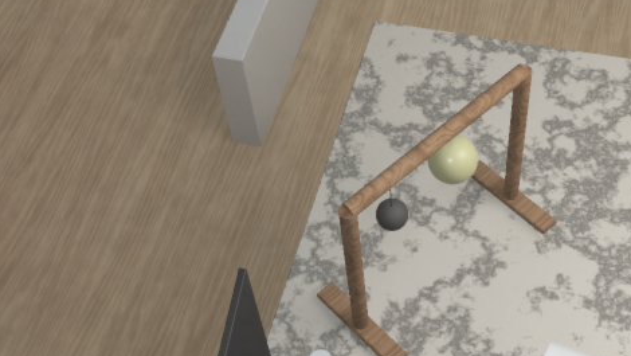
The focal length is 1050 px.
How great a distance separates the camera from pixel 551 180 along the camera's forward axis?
1.625m

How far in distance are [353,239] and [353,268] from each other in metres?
0.067

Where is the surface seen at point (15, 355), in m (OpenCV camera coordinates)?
(-0.684, 0.404, 2.433)

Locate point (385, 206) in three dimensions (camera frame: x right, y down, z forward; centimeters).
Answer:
(9.1, 3.6, 134.3)

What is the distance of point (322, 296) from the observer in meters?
1.532

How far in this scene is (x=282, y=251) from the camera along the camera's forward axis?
2525 mm

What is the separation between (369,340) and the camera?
148.4 cm

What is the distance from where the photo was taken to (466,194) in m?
1.625

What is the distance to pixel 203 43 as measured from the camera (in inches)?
115.91

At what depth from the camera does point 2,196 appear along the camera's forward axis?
269.8cm

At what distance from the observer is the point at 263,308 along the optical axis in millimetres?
2442
